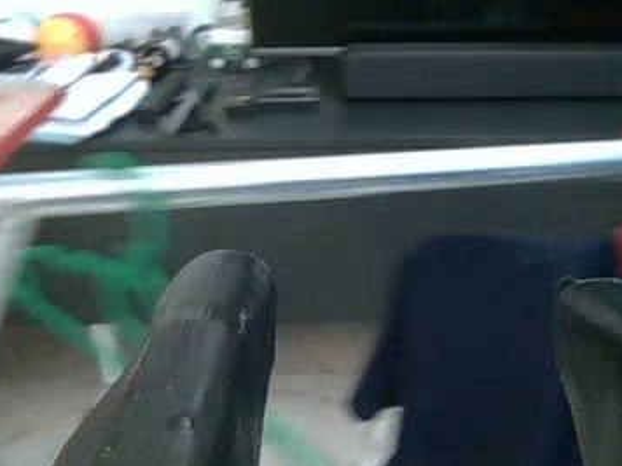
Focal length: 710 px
| point <79, 452> or point <252, 281> in front | Point <79, 452>. |
| point <32, 23> behind point <245, 126> (depth) | 21.5 centimetres. |
| real distance point <245, 126> to point <228, 63> | 26.5 centimetres. |
| point <138, 372> camera depth | 7.2 centimetres. |
| lens-to-point <617, 145> distance | 34.4 centimetres. |
| depth of point <228, 63> | 126.9 centimetres. |
| point-to-point distance point <252, 281>–point <138, 372> | 2.0 centimetres. |
